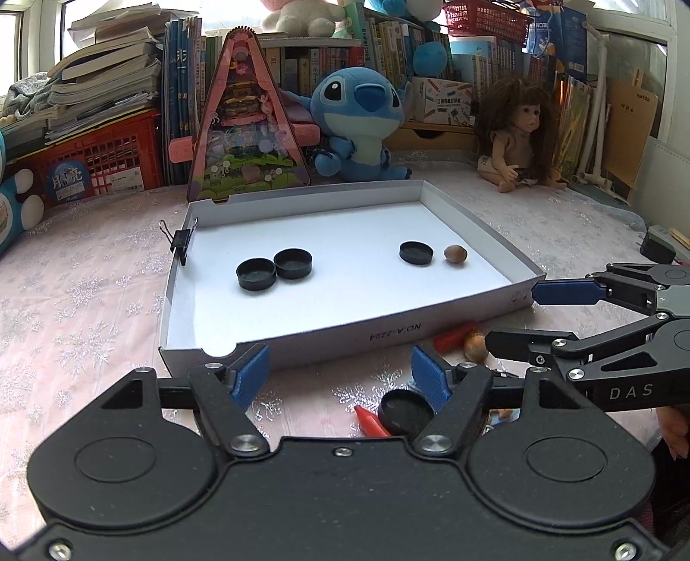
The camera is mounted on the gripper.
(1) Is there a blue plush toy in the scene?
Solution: Yes, there is a blue plush toy in the scene.
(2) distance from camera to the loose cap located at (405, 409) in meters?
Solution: 0.171 meters
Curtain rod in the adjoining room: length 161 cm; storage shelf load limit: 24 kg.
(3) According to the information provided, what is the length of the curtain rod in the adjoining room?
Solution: The curtain rod in the adjoining room is 161 cm long.
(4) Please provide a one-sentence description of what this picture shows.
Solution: A robotic gripper is positioned over a table with a patterned pink cloth, on which several small objects lie in and around a shallow box, with toys and books in the background.
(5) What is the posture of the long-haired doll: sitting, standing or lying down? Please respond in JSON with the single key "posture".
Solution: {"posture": "sitting"}
